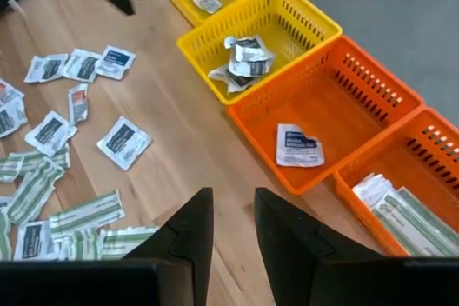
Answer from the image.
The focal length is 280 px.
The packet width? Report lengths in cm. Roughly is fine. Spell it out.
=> Five centimetres
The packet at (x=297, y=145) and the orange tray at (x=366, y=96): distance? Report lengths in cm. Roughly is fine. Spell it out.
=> Nine centimetres
